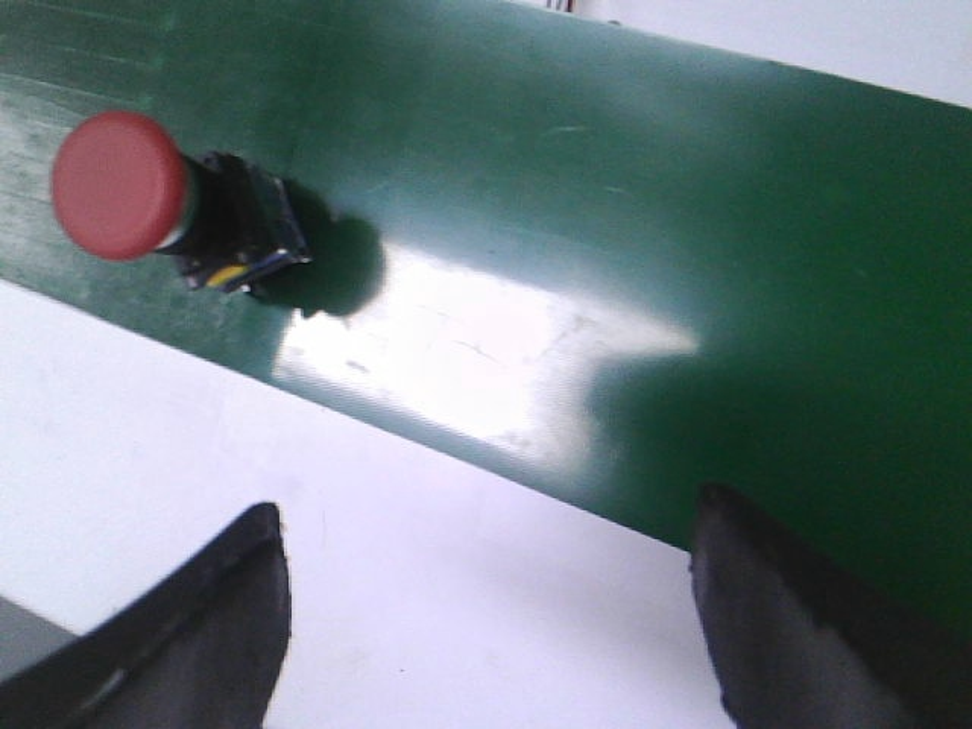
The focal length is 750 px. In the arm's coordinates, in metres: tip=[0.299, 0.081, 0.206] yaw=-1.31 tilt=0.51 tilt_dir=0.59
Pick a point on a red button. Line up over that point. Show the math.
Red button: at (119, 183)
Going straight down, the gripper lands at: (567, 491)
Error right in the picture ≈ -0.092 m
Error up in the picture ≈ 0.077 m
Picture right, in the arm's axes = (cos(yaw), sin(yaw)) = (cos(-1.31), sin(-1.31)) = (0.258, -0.966)
Picture up, in the arm's axes = (-sin(yaw), cos(yaw)) = (0.966, 0.258)
Move = error right × picture right + error up × picture up = -0.092 × (0.258, -0.966) + 0.077 × (0.966, 0.258) = (0.051, 0.109) m
New position = tip + move = (0.299, 0.081) + (0.051, 0.109) = (0.350, 0.190) m
Length of the move = √(0.051² + 0.109²) = 0.120 m
Lined up already (within 0.02 m)? 0.120 ≥ 0.02, so no
